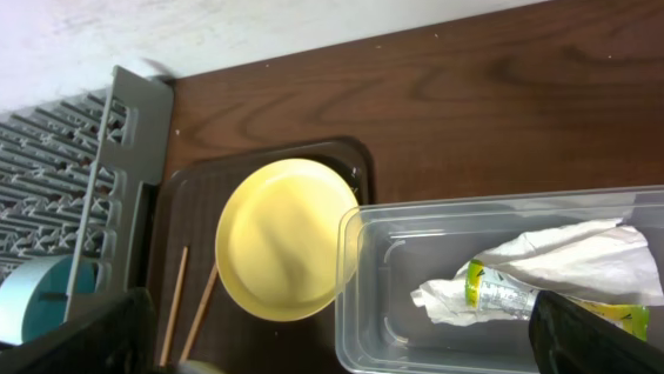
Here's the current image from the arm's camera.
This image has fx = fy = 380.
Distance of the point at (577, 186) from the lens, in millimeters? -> Roughly 362 mm.
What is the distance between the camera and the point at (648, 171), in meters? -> Somewhere near 0.345 m.
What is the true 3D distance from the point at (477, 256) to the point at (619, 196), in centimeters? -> Close to 12.3 cm.
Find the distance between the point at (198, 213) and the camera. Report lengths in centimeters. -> 51.1 cm or so.
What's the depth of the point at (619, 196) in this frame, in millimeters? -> It's roughly 273 mm from the lens.
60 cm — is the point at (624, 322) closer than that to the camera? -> yes
